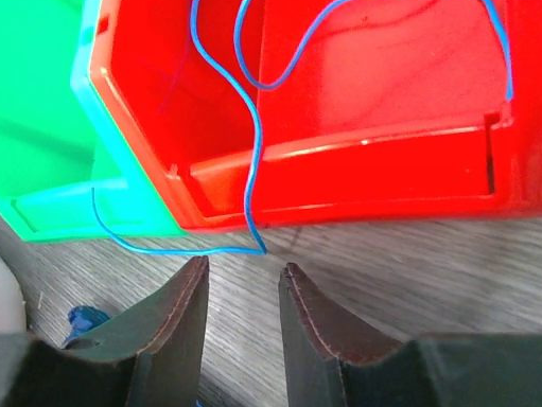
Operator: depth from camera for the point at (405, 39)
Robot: 0.158m
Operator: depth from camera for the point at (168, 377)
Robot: 0.079m
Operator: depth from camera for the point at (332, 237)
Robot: 0.156m
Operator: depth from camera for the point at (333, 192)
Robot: 0.114m
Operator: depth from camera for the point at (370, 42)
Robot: 0.166m
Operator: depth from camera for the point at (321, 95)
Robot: 0.172m
